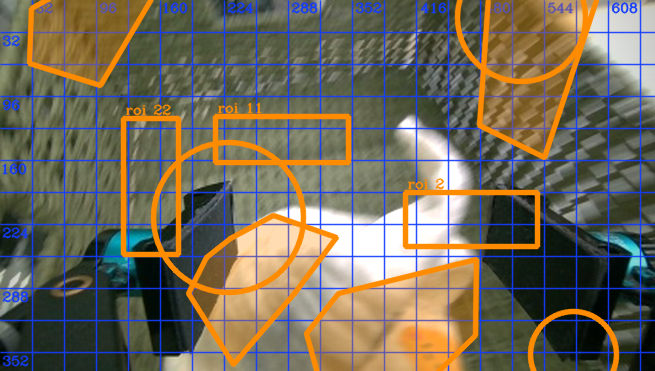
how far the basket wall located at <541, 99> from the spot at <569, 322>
16.2 centimeters
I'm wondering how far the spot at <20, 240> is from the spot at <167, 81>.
16.9 centimeters
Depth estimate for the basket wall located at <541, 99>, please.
19.1 centimeters
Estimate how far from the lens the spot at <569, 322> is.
6.8 centimeters
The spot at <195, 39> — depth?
24.3 centimeters
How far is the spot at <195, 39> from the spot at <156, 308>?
22.9 centimeters
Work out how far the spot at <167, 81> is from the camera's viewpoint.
26.3 centimeters
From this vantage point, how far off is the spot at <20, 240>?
13.1 centimeters
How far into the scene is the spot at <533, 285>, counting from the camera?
7.9 centimeters
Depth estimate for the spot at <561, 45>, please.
17.3 centimeters
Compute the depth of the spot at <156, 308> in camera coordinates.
6.7 centimeters
